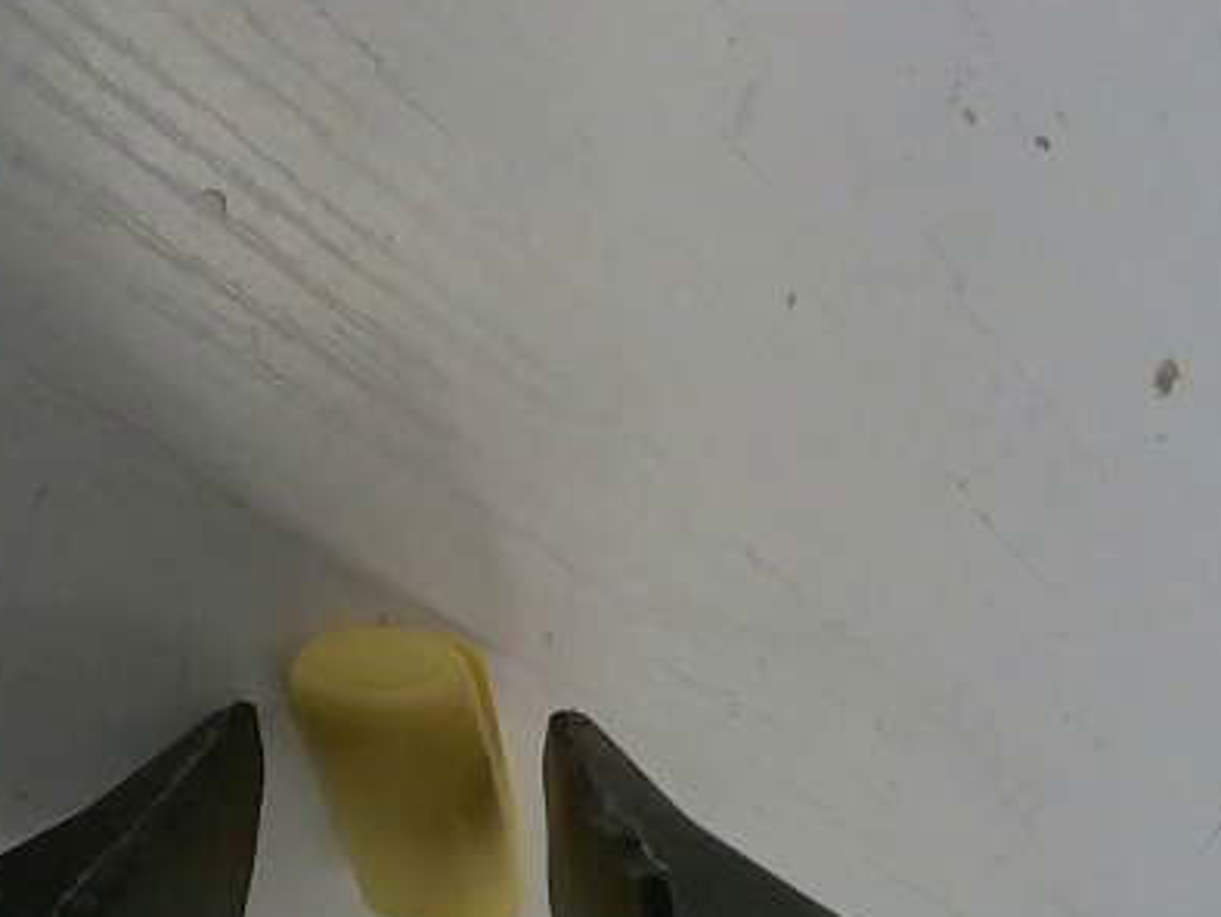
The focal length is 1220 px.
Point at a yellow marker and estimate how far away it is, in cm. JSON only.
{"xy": [392, 704], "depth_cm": 14.0}
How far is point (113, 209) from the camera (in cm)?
11.8
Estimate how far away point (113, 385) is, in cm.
12.5
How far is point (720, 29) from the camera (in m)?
0.138
